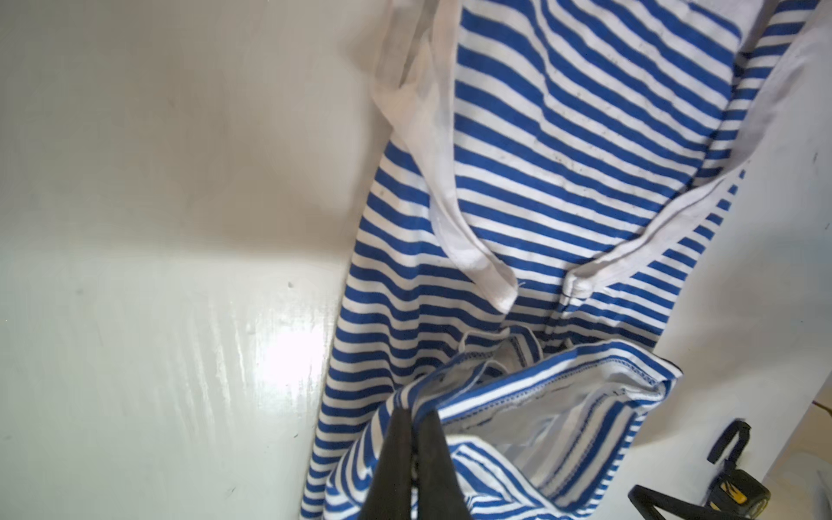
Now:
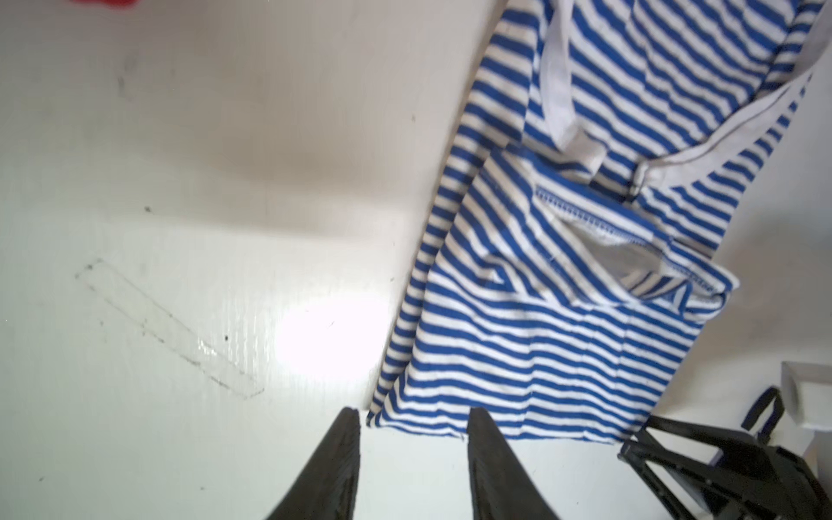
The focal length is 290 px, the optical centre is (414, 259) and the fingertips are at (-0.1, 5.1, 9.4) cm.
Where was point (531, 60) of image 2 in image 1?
[421, 207]
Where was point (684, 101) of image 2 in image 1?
[612, 201]
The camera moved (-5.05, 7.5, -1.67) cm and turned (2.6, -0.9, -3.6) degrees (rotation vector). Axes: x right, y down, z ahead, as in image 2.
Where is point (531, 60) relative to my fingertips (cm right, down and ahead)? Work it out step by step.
Match in image 1: (421, 207)
Lens distortion: small
Without the rotation = (421, 207) rotated by (-2.6, 0.9, 3.6) degrees = (428, 221)
Parallax in y = 221 - 60 = 161 px
Pixels from centre = 221 - 259 = -38 px
Depth = (focal length × move down - pixels from centre × move ahead) / parallax = (290 × 7.5 - (-38) × (-1.67)) / 161 = (2175 - 63.46) / 161 = 2111.54 / 161 = 13.1 cm
Right of the camera ≈ 5.3 cm
Down from the camera ≈ -8.4 cm
From the fingertips = (right, down, depth) - fingertips = (5.3, -8.4, 13.1) - (-0.1, 5.1, 9.4) = (5.4, -13.5, 3.7) cm
Would the fingertips close on that exact spot? no
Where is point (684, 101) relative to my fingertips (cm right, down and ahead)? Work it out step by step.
Match in image 1: (612, 201)
Lens distortion: small
Without the rotation = (612, 201) rotated by (-2.6, 0.9, 3.6) degrees = (620, 227)
Parallax in y = 227 - 101 = 126 px
Pixels from centre = 227 - 259 = -32 px
Depth = (focal length × move down - pixels from centre × move ahead) / parallax = (290 × 7.5 - (-32) × (-1.67)) / 126 = (2175 - 53.44) / 126 = 2121.56 / 126 = 16.8 cm
Right of the camera ≈ 15.6 cm
Down from the camera ≈ -8.6 cm
From the fingertips = (right, down, depth) - fingertips = (15.6, -8.6, 16.8) - (-0.1, 5.1, 9.4) = (15.7, -13.7, 7.4) cm
Would the fingertips close on that exact spot? no
